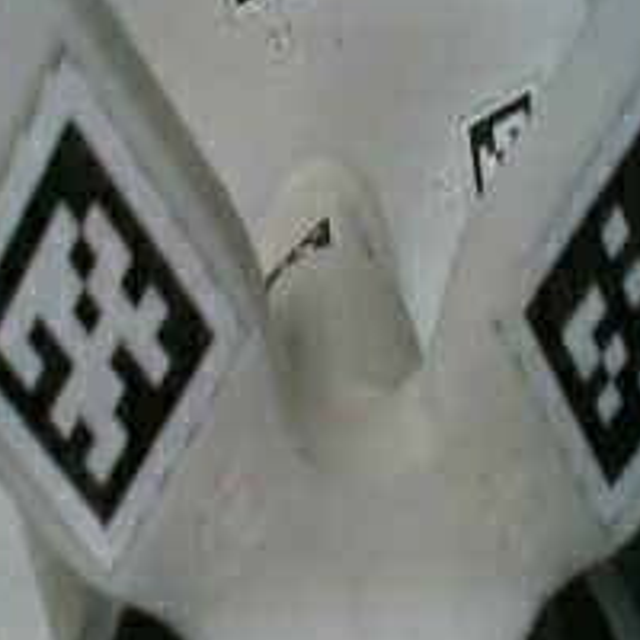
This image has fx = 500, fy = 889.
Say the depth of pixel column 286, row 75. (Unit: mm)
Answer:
161mm
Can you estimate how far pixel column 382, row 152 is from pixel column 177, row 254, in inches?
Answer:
4.9in
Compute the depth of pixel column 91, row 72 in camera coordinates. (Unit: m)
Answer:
0.048m
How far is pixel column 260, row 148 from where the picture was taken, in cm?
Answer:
16.6cm
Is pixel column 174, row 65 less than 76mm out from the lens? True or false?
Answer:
false
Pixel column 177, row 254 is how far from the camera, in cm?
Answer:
5.2cm
